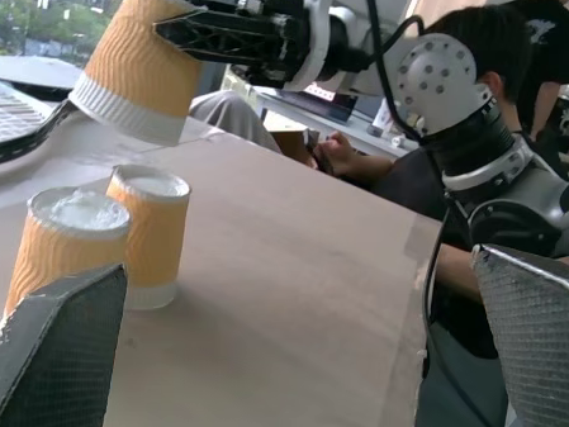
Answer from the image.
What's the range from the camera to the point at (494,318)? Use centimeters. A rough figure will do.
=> 10 cm
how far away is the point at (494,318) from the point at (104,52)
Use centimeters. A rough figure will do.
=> 29 cm
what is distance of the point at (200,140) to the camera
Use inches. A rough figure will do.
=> 30 in
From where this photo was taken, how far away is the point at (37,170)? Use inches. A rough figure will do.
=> 19 in
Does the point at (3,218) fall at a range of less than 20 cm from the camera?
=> no
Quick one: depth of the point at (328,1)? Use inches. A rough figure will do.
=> 14 in
